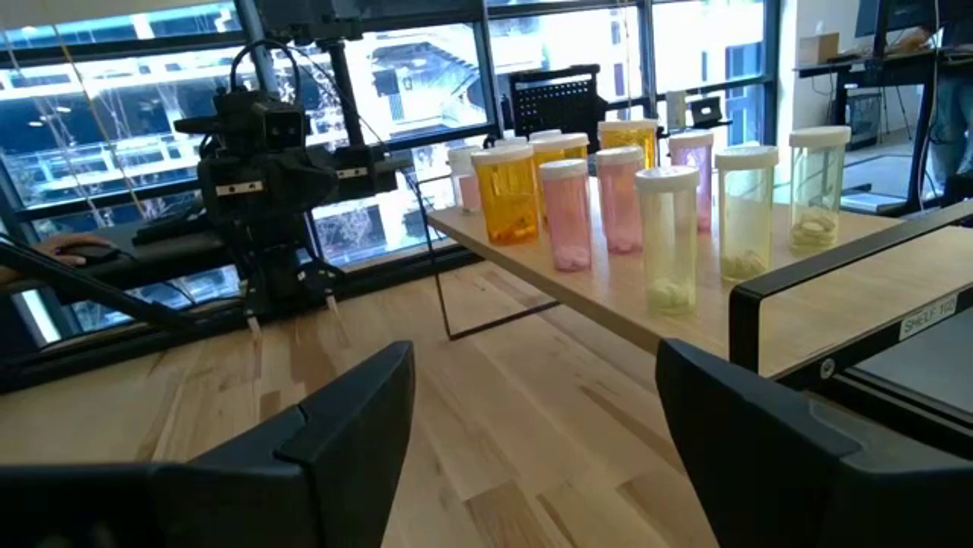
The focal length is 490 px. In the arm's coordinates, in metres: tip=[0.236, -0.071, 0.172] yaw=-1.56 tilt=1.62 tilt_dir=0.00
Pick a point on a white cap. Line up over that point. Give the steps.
White cap: pixel (674, 177)
Going straight down, the gripper lands: below the picture
Error right in the picture ~ 0.063 m
Error up in the picture ~ 0.102 m
Picture right, in the arm's axes = (cos(yaw), sin(yaw)) = (cos(-1.56), sin(-1.56)) = (0.011, -1.000)
Picture up, in the arm's axes = (-sin(yaw), cos(yaw)) = (1.000, 0.011)
Move = error right * picture right + error up * picture up = 0.063 * (0.011, -1.000) + 0.102 * (1.000, 0.011) = (0.103, -0.062) m
Goal = tip + move = (0.236, -0.071) + (0.103, -0.062) = (0.339, -0.133) m
Distance to move = sqrt(0.103**2 + (-0.062)**2) = 0.120 m
Lined up already (within 0.02 m)? 0.120 >= 0.02, so no
